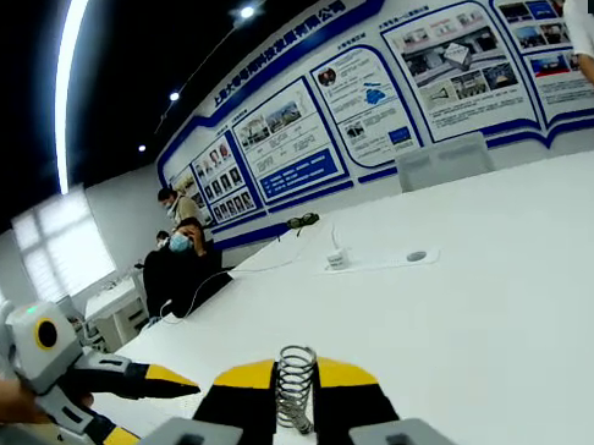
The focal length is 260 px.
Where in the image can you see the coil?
[295, 388]

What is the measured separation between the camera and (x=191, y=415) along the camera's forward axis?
25.2 centimetres

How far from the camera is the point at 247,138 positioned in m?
2.897

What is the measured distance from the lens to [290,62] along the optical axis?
219.1 cm

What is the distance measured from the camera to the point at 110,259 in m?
3.577

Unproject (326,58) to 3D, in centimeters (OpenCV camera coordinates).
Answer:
(26.9, -149.8, 198.0)

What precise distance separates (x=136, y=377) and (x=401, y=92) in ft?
7.334

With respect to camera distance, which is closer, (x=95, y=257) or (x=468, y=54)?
(x=468, y=54)

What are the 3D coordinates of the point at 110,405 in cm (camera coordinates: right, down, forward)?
(-35.8, 34.0, 29.5)

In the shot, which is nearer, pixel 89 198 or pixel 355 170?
pixel 355 170

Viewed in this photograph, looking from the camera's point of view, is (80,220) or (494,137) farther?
(80,220)

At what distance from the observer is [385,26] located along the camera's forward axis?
5.139 ft

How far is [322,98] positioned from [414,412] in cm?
242.8

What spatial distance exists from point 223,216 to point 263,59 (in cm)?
232.4

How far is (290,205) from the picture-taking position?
296.3 centimetres

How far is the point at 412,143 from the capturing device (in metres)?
1.915

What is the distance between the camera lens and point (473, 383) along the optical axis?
0.515 feet

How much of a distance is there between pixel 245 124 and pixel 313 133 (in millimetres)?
920
